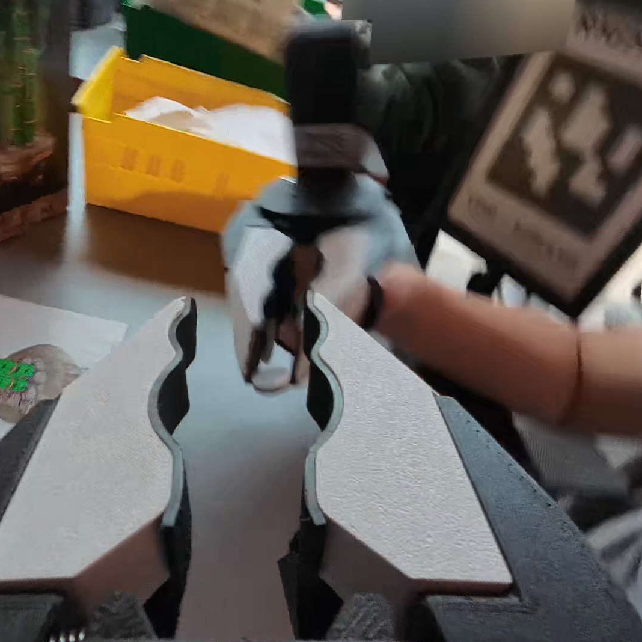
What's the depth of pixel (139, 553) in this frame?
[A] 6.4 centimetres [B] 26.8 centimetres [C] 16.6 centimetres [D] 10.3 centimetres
[A]
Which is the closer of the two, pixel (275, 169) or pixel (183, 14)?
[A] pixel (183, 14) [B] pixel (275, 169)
[B]
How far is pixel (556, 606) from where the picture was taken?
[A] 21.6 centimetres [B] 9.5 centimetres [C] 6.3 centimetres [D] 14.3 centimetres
[C]
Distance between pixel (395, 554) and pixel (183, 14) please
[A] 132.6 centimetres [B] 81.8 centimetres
[B]
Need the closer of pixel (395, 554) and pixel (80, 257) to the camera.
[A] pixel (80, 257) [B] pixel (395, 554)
[B]
